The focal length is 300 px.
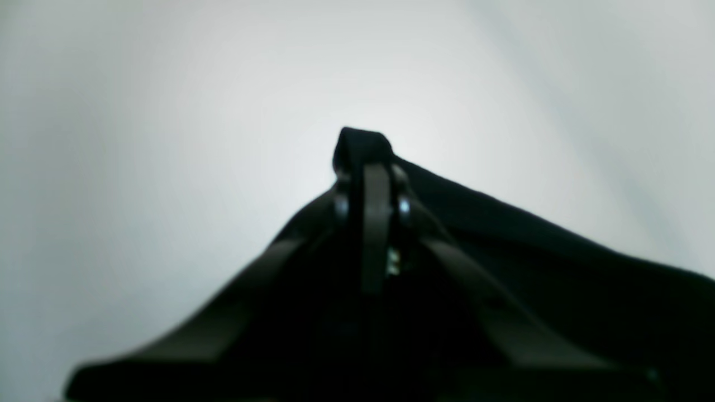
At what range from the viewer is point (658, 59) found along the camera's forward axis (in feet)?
0.525

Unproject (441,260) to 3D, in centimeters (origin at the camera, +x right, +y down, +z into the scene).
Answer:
(2.0, 1.4, 7.7)

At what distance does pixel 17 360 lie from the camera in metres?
0.132

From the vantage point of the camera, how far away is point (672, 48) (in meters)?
0.159

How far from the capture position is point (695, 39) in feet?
0.519

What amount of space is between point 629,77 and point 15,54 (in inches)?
12.61

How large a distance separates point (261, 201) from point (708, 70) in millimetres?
243

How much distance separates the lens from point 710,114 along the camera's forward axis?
0.500ft

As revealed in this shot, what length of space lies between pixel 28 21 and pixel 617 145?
1.035 feet

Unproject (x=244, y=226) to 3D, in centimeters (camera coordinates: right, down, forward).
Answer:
(-5.9, 1.1, 15.1)

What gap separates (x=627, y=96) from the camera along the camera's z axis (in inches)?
6.38

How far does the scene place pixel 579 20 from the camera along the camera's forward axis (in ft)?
0.551

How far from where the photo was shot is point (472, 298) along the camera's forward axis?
0.213ft

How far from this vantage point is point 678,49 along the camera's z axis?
15.9 centimetres

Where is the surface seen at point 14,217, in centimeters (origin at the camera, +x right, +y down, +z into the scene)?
(-16.7, 0.6, 14.1)
